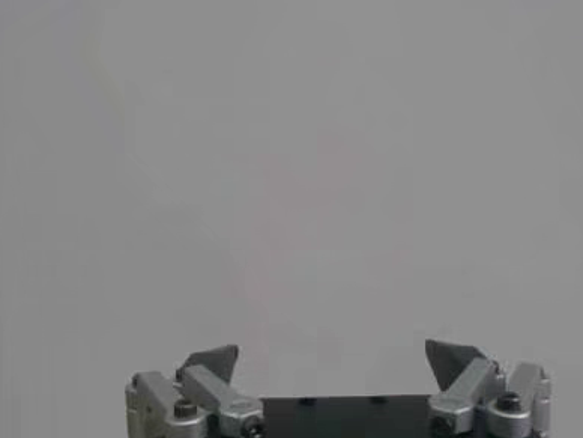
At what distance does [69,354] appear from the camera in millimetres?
684

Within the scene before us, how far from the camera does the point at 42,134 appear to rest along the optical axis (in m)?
0.77

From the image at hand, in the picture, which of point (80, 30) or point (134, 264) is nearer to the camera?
point (134, 264)

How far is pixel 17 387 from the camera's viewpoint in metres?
0.73

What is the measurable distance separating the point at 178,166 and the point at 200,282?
0.487 feet

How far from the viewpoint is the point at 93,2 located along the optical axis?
2.453ft

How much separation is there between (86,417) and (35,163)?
1.248ft

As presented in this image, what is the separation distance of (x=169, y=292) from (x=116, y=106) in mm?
274

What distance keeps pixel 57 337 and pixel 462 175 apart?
582mm

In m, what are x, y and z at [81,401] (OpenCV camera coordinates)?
(-0.280, 0.243, 0.663)

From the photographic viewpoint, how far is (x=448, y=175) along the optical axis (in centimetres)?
45.5

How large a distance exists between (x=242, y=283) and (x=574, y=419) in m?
0.35

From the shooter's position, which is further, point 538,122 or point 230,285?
point 230,285

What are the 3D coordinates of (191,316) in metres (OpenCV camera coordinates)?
(-0.117, 0.116, 0.588)

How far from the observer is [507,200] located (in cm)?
42.5

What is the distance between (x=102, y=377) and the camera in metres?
0.65

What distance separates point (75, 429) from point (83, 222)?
0.28 metres

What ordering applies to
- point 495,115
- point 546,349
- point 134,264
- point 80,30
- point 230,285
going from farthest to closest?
point 80,30 > point 134,264 > point 230,285 > point 495,115 > point 546,349

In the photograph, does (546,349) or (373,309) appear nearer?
(546,349)

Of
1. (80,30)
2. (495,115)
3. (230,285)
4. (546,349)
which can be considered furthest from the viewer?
(80,30)

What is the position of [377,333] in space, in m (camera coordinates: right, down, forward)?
(0.084, 0.111, 0.472)

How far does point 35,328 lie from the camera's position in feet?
2.38

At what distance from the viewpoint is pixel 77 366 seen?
2.214 ft
